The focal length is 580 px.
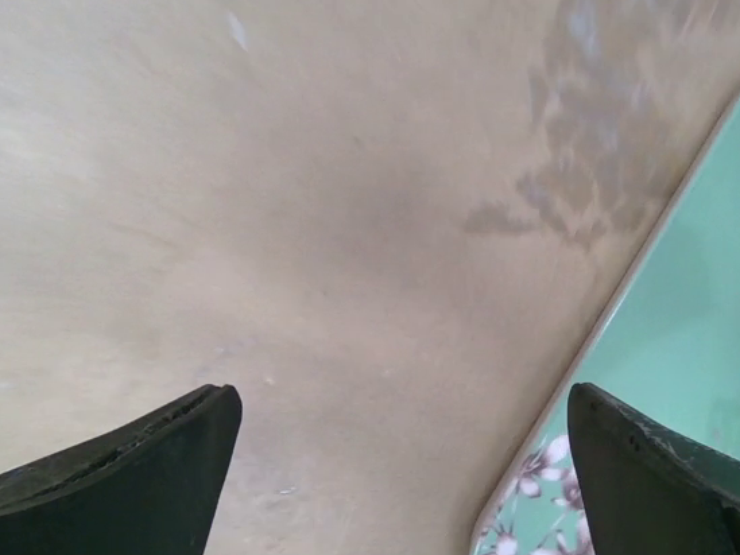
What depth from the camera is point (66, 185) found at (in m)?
0.190

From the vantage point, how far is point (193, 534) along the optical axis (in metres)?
0.123

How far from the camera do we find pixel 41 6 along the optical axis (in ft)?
0.599

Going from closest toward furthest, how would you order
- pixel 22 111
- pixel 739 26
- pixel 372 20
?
pixel 22 111 → pixel 372 20 → pixel 739 26

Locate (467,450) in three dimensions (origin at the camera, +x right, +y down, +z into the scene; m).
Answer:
(0.042, 0.075, 0.246)

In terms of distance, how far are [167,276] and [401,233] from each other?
8.4cm

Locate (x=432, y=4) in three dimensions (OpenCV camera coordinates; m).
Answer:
(0.023, -0.100, 0.215)

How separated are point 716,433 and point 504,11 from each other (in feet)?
0.767

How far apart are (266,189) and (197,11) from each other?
0.194 feet

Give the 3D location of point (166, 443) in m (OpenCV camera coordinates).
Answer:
(-0.037, 0.031, 0.110)

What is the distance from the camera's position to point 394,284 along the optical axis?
0.226 metres

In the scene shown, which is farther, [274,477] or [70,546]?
[274,477]

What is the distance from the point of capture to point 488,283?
0.237 metres

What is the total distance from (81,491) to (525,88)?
0.681ft

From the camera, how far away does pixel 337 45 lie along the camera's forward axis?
208 mm

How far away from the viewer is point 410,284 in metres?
0.228

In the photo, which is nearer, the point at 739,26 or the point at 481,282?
the point at 481,282

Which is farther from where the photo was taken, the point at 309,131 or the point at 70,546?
the point at 309,131

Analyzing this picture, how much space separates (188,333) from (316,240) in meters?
0.055

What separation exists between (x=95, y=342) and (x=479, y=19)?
0.179 metres

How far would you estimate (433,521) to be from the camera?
24.6cm

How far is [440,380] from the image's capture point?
0.780 ft

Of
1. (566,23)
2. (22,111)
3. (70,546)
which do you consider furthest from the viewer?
(566,23)
